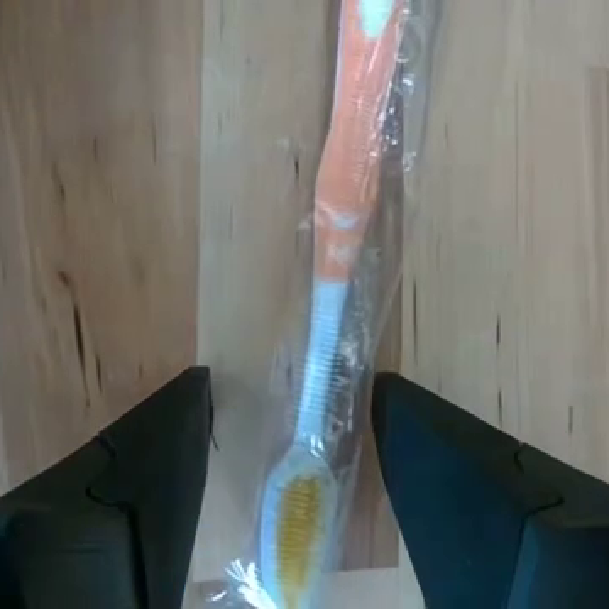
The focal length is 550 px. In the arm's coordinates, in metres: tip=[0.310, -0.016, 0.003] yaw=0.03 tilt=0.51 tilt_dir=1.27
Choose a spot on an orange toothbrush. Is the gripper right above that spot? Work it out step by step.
Orange toothbrush: at (334, 305)
Spot straight below the gripper: (294, 404)
Error right in the picture ≈ 0.008 m
Error up in the picture ≈ 0.019 m
Picture right, in the arm's axes = (cos(yaw), sin(yaw)) = (cos(0.03), sin(0.03)) = (1.000, 0.030)
Picture up, in the arm's axes = (-sin(yaw), cos(yaw)) = (-0.030, 1.000)
Move = error right × picture right + error up × picture up = 0.008 × (1.000, 0.030) + 0.019 × (-0.030, 1.000) = (0.007, 0.019) m
New position = tip + move = (0.310, -0.016) + (0.007, 0.019) = (0.317, 0.003) m
Length of the move = √(0.007² + 0.019²) = 0.02025 m
Lined up (within 0.02 m)? 0.02025 ≥ 0.02, so no
